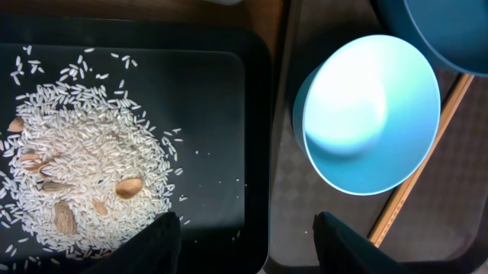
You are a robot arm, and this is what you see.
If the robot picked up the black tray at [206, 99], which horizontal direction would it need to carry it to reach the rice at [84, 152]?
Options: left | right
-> left
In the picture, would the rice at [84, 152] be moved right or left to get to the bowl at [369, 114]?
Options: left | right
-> right
